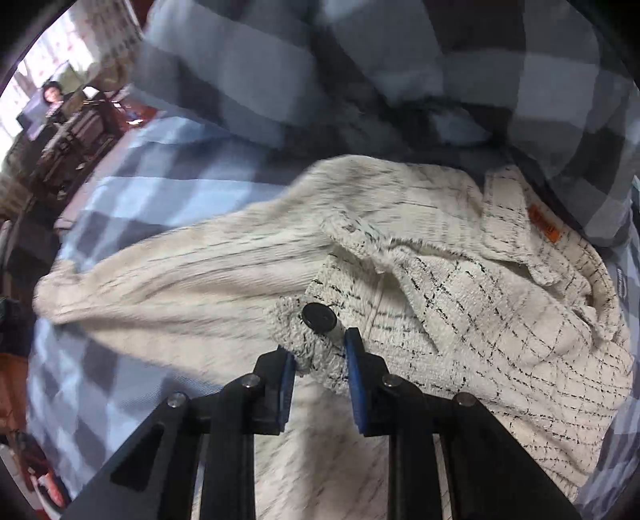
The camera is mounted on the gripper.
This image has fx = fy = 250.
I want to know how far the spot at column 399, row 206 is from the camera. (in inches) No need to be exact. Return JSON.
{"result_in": 6}
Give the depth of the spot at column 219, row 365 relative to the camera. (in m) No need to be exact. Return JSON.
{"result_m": 0.13}
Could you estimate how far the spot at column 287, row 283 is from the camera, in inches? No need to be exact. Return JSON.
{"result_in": 5}
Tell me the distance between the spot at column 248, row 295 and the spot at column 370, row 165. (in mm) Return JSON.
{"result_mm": 111}
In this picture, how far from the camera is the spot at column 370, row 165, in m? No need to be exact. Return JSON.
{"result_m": 0.15}
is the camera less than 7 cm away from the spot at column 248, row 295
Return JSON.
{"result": false}
